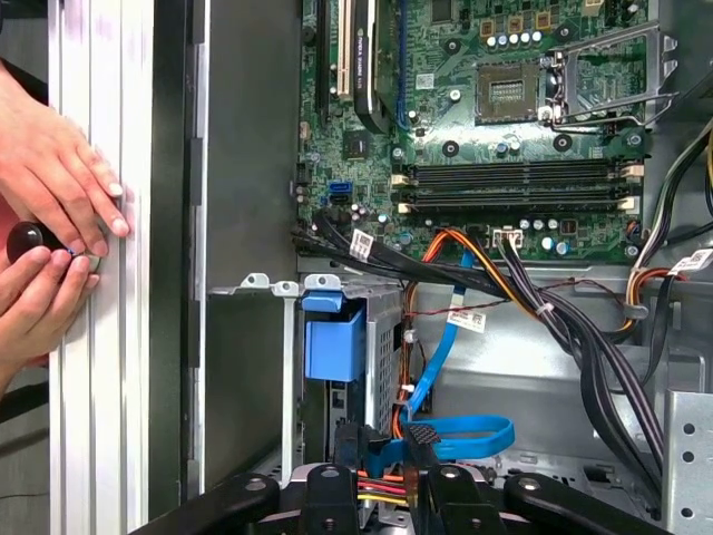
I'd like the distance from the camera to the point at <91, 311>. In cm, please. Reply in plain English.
The point at <91, 311> is at a depth of 44.7 cm.
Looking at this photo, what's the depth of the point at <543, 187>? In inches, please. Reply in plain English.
The point at <543, 187> has a depth from the camera of 11.8 in.
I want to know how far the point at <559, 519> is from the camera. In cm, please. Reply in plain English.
Looking through the camera, the point at <559, 519> is about 9.8 cm away.
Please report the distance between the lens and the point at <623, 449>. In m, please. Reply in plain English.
The z-distance from the camera to the point at <623, 449> is 0.195 m.
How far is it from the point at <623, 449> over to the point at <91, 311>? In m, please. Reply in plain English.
The distance separating the point at <623, 449> and the point at <91, 311> is roughly 0.464 m.
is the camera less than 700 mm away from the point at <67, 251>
Yep.
